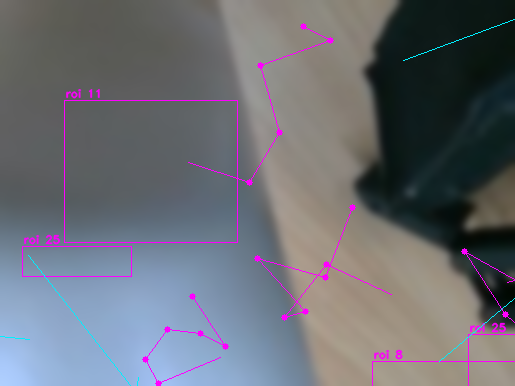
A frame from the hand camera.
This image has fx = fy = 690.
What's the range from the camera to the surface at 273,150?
About 26.8cm from the camera.

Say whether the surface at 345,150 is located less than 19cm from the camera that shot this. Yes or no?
no

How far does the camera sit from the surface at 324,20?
24.1cm or so.

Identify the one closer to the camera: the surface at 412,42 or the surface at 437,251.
The surface at 412,42, I think.

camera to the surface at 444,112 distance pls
Close to 7.9cm.

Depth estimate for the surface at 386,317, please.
Approximately 34.0cm.

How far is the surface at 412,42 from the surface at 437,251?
Estimated: 24.3cm.

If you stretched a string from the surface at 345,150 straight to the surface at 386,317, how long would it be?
Looks like 10.4cm.

